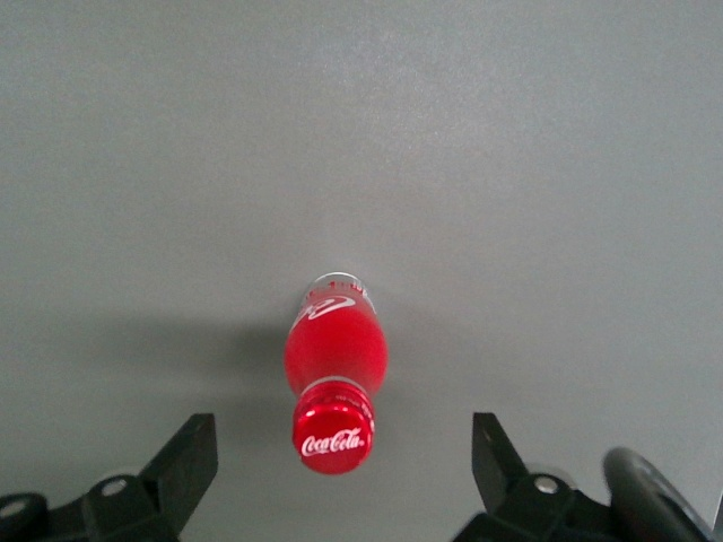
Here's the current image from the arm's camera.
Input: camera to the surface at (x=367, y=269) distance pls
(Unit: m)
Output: 0.315 m
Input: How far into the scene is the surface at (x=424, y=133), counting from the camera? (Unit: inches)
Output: 11.9 in
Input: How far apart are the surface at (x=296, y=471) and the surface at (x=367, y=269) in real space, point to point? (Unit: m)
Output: 0.168 m
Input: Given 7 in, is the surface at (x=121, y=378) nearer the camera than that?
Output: no
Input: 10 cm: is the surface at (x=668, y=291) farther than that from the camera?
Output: yes
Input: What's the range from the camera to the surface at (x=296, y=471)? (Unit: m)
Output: 0.336 m
